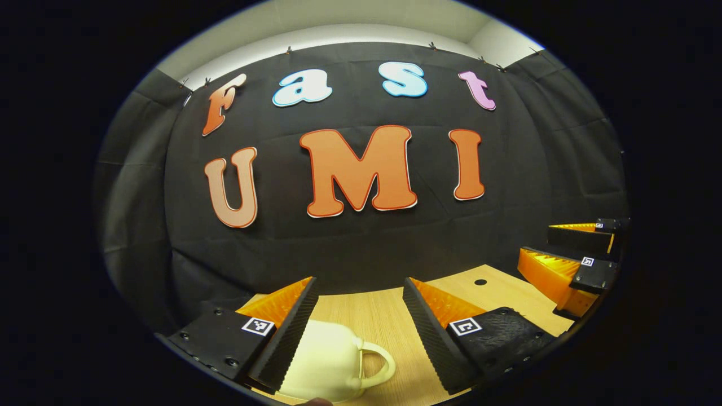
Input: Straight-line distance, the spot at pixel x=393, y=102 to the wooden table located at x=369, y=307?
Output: around 857 millimeters
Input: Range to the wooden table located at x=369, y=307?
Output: around 570 millimeters
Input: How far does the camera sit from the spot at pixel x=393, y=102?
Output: around 546 millimeters
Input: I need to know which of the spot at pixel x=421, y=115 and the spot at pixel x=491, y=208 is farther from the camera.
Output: the spot at pixel x=491, y=208
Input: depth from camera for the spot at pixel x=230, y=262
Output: around 609 millimeters
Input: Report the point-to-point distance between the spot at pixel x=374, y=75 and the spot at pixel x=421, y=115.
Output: around 273 millimeters
